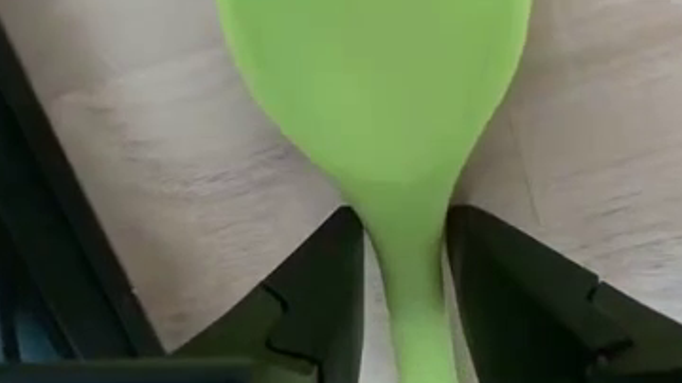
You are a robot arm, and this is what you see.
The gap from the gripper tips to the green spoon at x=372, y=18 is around 39 mm.
